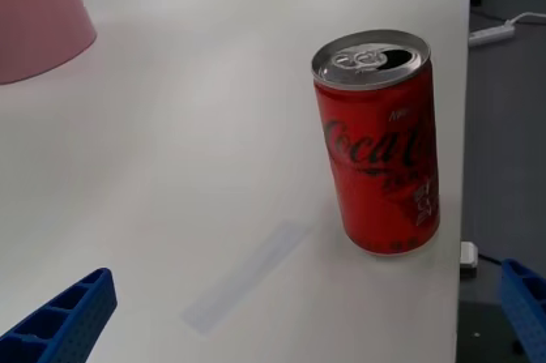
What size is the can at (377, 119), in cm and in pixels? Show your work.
Actual span ≈ 11.0 cm
Endpoints: (368, 32), (392, 254)
Span in the image = √((392 − 368)² + (254 − 32)²) = 223 px
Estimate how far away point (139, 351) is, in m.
0.24
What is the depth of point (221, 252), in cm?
28.9
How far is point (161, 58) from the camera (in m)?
0.53
